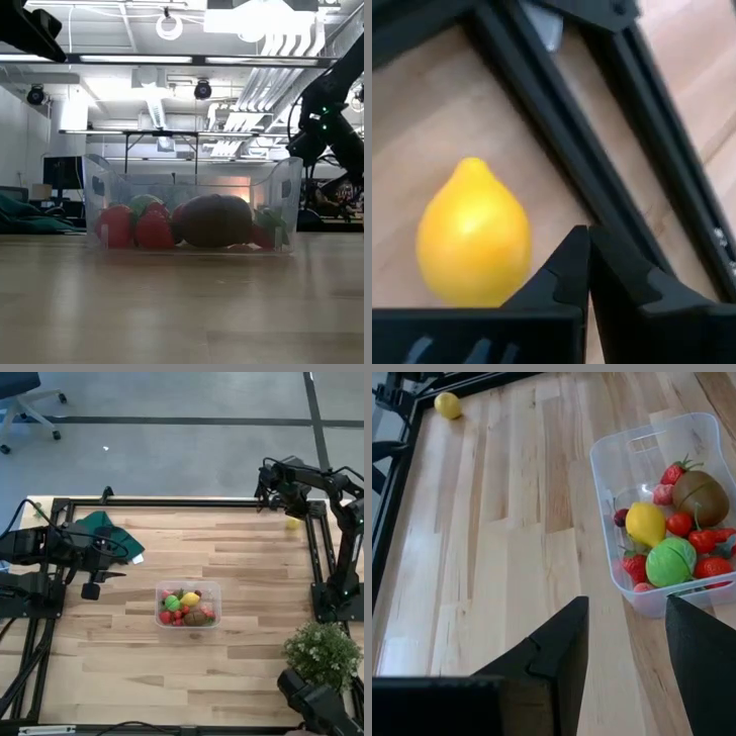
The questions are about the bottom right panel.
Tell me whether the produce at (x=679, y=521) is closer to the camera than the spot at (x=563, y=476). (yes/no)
Yes
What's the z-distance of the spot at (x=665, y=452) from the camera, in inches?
Around 15.1 in.
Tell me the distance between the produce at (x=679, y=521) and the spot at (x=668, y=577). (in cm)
I get 6.5 cm.
